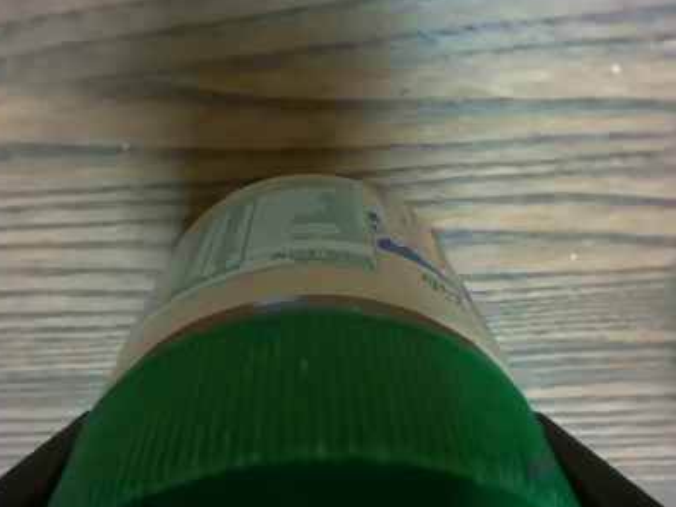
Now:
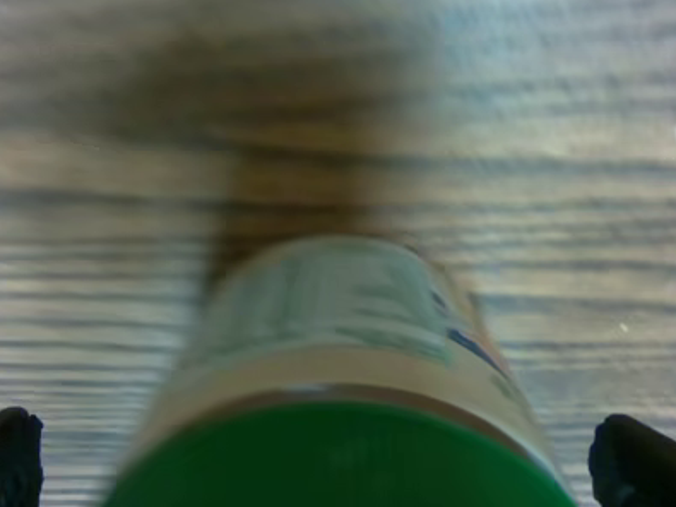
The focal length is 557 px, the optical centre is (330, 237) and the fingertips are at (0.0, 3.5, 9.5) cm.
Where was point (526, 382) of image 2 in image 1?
[484, 312]
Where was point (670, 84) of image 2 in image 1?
[604, 22]
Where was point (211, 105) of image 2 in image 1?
[172, 56]
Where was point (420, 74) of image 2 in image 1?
[369, 20]
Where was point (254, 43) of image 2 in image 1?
out of view
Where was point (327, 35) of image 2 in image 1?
out of view
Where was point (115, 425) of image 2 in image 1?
[100, 367]
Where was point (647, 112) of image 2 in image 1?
[584, 49]
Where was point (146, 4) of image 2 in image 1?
out of view
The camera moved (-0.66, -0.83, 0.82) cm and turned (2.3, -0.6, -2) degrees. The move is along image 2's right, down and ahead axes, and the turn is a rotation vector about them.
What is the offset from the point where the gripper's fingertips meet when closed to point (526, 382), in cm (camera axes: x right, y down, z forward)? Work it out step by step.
In image 1: (484, 312)
Lens distortion: small
Without the rotation = (484, 312) rotated by (-2.3, 0.6, 2) degrees = (488, 341)
Shift in y = 341 - 382 = -41 px
Pixels from centre = 341 - 237 = 104 px
Depth = (focal length * move down - pixels from centre * move ahead) / shift = (557 * (-0.83) - 104 * 0.82) / (-41) = (-462.31 - 85.28) / (-41) = -547.59 / (-41) = 13.4 cm
Right of the camera = (x - centre x) * depth / focal length = (526 - 330) * 13.4 / 557 = 4.7 cm
Down from the camera = (y - centre y) * depth / focal length = (382 - 237) * 13.4 / 557 = 3.5 cm
Offset = (right, down, depth) - fingertips = (4.7, 3.5, 13.4) - (0.0, 3.5, 9.5) = (4.7, 0.0, 3.9) cm
Between the fingers? no
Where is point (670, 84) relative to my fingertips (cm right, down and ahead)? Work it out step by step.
In image 1: (604, 22)
Lens distortion: small
Without the rotation = (604, 22) rotated by (-2.3, 0.6, 2) degrees = (614, 56)
Shift in x = 614 - 670 = -56 px
Pixels from centre = 614 - 330 = 284 px
Depth = (focal length * move right - pixels from centre * move ahead) / shift = (557 * (-0.66) - 284 * 0.82) / (-56) = (-367.62 - 232.88) / (-56) = -600.5 / (-56) = 10.7 cm
Right of the camera = (x - centre x) * depth / focal length = (670 - 330) * 10.7 / 557 = 6.5 cm
Down from the camera = (y - centre y) * depth / focal length = (84 - 237) * 10.7 / 557 = -2.9 cm
Offset = (right, down, depth) - fingertips = (6.5, -2.9, 10.7) - (0.0, 3.5, 9.5) = (6.5, -6.4, 1.2) cm
Between the fingers? no
